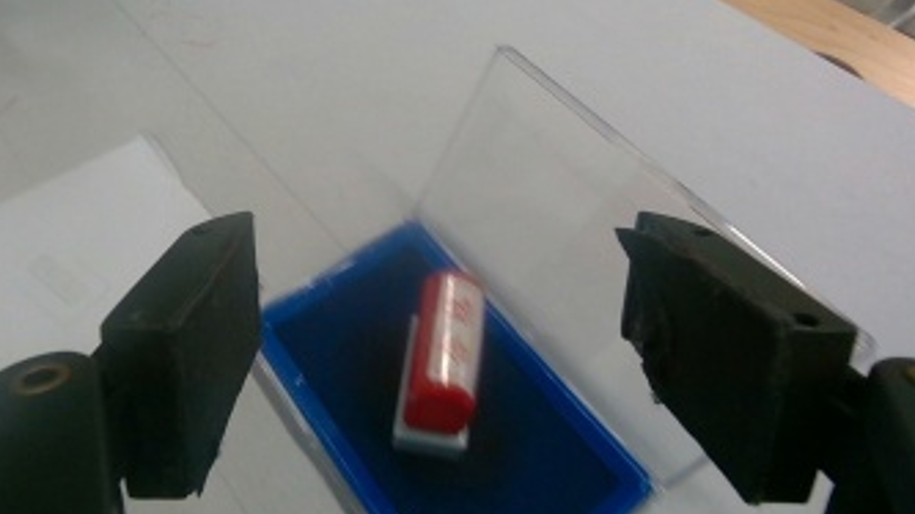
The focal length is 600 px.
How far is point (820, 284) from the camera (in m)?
0.261
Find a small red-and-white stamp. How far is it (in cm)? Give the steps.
Pixel: (446, 355)
Edges: (403, 356), (480, 367)
Size in pixels = sqrt((480 - 403)^2 + (367 - 356)^2) = 78 px
Actual size ≈ 2.2 cm
Distance = focal length * actual size / size in pixels = 600 * 2.2 / 78 = 16.9 cm
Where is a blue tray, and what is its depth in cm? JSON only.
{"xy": [592, 468], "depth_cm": 20.0}
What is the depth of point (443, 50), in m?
0.340
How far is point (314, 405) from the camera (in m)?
0.209
